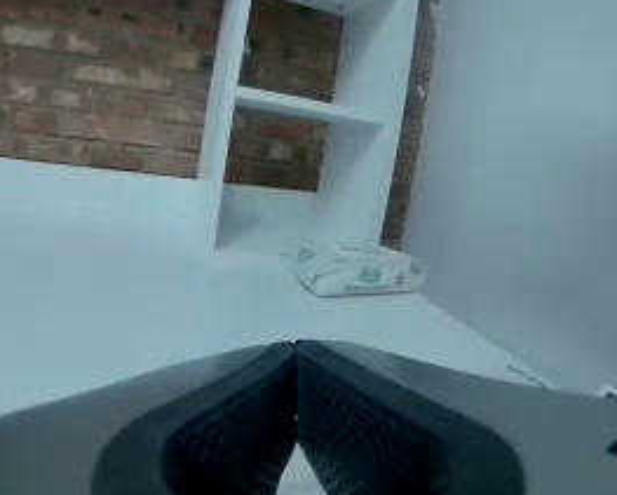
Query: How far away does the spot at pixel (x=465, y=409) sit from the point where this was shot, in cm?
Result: 7.5 centimetres
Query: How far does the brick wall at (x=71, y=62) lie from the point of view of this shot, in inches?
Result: 21.8 inches
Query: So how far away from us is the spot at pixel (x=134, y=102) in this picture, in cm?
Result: 63.5 centimetres
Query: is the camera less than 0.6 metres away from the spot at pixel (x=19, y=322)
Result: yes
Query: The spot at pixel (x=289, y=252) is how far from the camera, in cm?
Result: 55.8 centimetres
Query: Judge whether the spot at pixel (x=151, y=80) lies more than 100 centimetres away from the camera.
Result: no
